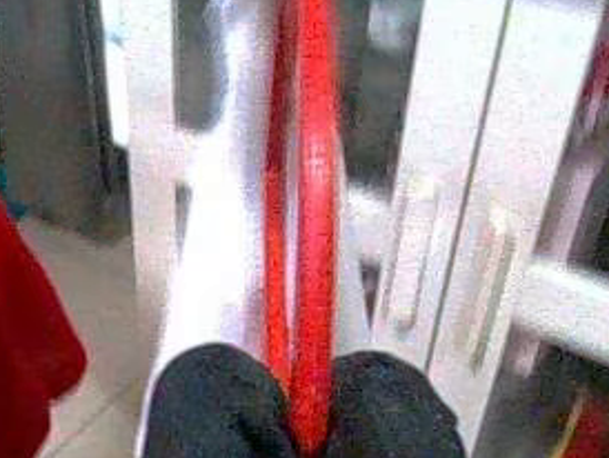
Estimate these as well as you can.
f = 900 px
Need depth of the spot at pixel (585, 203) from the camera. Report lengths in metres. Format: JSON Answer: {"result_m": 0.822}
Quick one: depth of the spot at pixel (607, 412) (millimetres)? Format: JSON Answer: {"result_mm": 933}
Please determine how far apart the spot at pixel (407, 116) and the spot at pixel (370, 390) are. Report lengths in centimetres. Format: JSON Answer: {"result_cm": 72.9}
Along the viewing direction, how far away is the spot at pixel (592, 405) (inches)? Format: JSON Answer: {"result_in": 36.8}
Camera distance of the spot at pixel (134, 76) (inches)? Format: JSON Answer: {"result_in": 35.6}
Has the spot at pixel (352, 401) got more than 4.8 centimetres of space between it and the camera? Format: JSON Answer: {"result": true}
